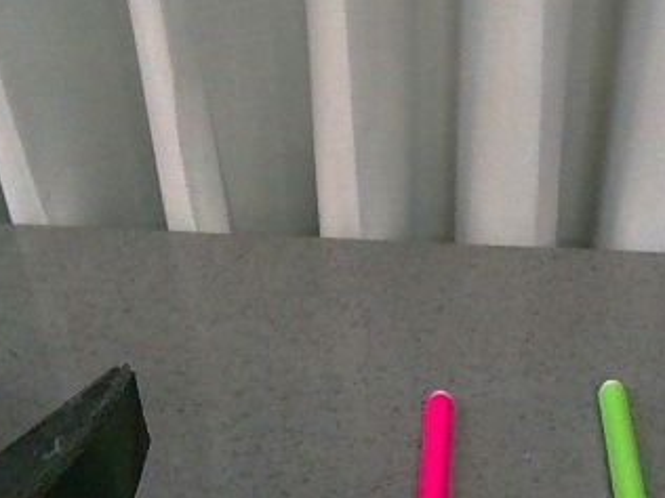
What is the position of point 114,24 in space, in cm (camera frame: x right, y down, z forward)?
(-16.5, -17.2, 64.6)

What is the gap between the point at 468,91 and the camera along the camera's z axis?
594 millimetres

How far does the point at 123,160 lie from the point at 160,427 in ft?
0.951

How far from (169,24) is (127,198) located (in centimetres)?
20.3

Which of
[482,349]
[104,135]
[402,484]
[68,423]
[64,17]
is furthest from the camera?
[104,135]

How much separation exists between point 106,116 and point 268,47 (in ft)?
0.506

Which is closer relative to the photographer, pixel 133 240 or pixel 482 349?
pixel 482 349

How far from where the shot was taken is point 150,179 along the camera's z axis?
28.70 inches

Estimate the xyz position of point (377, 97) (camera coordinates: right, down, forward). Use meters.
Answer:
(0.033, -0.109, 0.596)

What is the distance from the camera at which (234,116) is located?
638mm

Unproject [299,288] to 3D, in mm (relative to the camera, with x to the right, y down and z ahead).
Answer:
(-22, 28, 603)

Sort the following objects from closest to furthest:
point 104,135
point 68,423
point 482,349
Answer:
point 68,423 → point 482,349 → point 104,135

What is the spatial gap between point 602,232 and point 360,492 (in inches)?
12.51

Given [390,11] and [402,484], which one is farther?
[390,11]

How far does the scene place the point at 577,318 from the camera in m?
0.555

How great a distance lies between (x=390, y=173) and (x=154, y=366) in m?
0.226

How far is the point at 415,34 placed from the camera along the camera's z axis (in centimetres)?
59.0

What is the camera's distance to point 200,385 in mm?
520

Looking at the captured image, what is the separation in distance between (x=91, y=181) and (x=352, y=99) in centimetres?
24.7

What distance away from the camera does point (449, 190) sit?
66.4 cm

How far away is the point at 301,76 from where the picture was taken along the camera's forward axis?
24.59 inches

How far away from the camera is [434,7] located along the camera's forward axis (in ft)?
1.909
